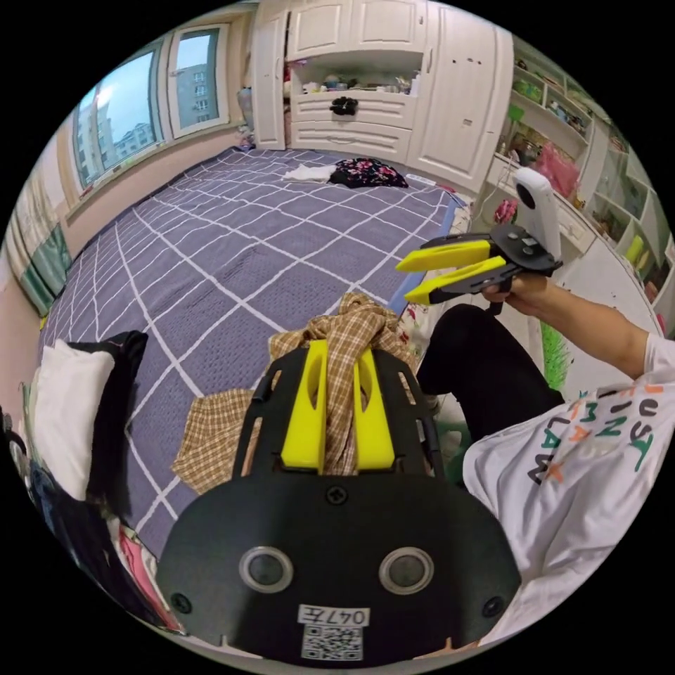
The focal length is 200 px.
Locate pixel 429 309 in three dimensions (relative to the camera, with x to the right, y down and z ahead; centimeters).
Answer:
(19.9, -7.2, 41.3)

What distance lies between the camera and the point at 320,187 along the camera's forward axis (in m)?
0.721

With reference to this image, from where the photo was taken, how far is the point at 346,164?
0.813 meters

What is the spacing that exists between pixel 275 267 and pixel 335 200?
46.0cm

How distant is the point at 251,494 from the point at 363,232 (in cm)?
62.9

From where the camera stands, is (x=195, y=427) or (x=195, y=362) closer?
(x=195, y=427)

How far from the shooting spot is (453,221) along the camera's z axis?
26.44 inches

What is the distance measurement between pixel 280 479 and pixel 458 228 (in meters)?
0.958

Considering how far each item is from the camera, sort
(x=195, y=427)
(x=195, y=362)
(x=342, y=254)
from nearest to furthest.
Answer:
(x=195, y=427) < (x=195, y=362) < (x=342, y=254)

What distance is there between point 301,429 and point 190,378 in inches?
12.20

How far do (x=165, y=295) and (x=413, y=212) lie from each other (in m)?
0.872

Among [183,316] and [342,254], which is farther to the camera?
[342,254]

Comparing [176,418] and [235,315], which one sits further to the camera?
[235,315]

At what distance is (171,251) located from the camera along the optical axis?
454mm

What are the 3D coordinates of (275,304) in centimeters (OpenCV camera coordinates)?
(-12.7, -7.4, 37.1)

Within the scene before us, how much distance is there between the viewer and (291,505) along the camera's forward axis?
1.68 inches

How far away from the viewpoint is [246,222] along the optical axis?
545mm

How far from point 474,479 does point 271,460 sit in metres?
0.397

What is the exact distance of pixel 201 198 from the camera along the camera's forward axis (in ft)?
2.282

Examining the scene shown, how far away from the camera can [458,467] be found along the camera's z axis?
394 mm

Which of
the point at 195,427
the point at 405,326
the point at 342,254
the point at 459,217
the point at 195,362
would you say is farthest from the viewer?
the point at 459,217

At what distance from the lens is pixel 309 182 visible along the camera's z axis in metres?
0.748

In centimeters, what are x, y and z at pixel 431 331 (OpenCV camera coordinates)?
(19.3, -2.2, 39.3)
